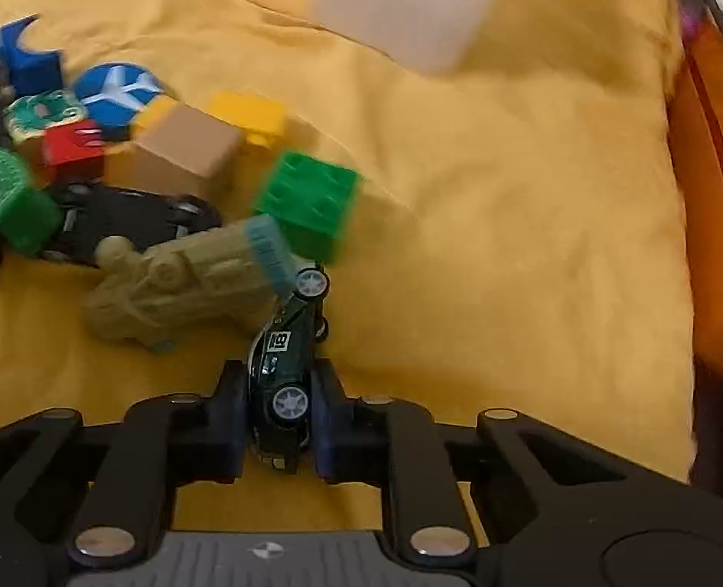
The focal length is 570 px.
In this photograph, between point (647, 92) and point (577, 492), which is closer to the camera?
point (577, 492)

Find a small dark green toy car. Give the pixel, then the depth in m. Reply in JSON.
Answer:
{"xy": [284, 371], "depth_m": 0.137}

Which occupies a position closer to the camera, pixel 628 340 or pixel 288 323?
pixel 288 323

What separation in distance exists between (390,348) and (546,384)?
0.204ft

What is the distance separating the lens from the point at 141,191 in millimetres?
184

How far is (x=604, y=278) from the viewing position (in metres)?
0.248

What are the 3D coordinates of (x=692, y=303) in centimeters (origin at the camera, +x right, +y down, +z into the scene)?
(18.4, 0.9, 27.8)

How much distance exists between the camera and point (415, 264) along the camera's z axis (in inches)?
8.43

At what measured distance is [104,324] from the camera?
0.494 ft

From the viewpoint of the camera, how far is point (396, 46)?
0.297 m

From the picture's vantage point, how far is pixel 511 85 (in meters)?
0.322

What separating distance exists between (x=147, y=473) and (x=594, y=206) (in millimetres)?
260

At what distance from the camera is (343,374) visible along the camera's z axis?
176 mm

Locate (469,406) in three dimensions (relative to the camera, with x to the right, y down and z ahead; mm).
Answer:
(36, 37, 183)

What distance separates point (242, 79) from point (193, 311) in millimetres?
135

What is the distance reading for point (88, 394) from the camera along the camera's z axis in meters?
0.145

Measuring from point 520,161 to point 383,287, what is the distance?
11.9 centimetres

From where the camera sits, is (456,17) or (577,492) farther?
(456,17)
